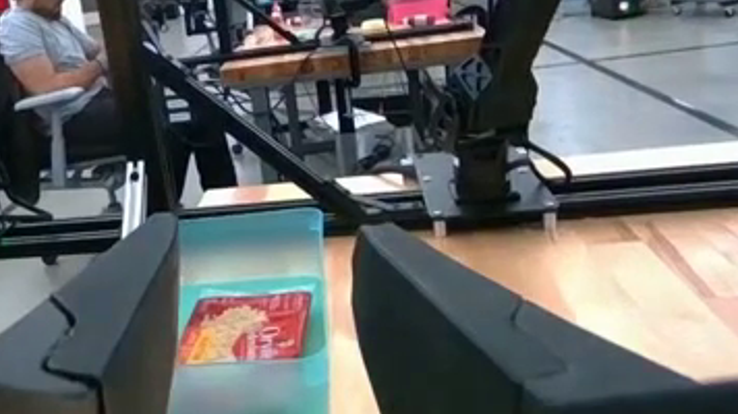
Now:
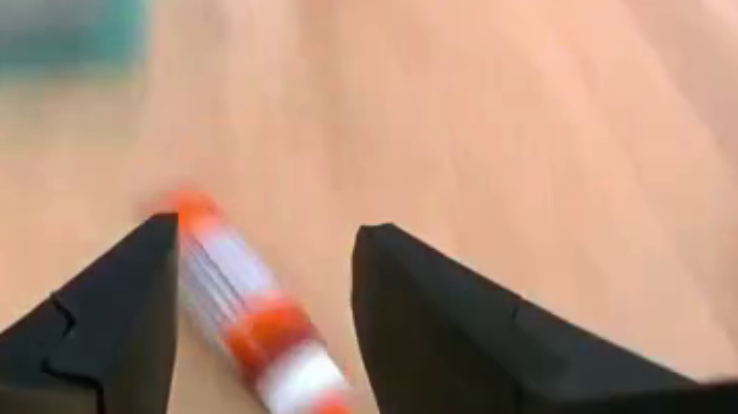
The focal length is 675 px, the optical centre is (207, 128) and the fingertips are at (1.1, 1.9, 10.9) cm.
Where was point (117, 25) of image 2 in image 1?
[306, 407]
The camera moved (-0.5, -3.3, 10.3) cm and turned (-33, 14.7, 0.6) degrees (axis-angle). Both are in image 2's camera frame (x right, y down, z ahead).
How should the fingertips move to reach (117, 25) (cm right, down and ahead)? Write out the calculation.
In image 1: (306, 407)
Lens distortion: small
Without the rotation = (306, 407) rotated by (33, -14.7, -0.6) degrees = (127, 0)
Parallax in y = 0 - 25 = -25 px
Pixels from centre = 0 - 128 = -128 px
Depth = (focal length * move down - pixels from centre * move ahead) / parallax = (675 * (-3.3) - (-128) * 10.3) / (-25) = (-2227.5 - (-1318.4)) / (-25) = -909.1 / (-25) = 36.4 cm
Right of the camera = (x - centre x) * depth / focal length = (117 - 207) * 36.4 / 675 = -4.9 cm
Down from the camera = (y - centre y) * depth / focal length = (25 - 128) * 36.4 / 675 = -5.6 cm
From the fingertips = (right, down, depth) - fingertips = (-4.9, -5.6, 36.4) - (1.1, 1.9, 10.9) = (-6.0, -7.5, 25.5) cm
Between the fingers? no
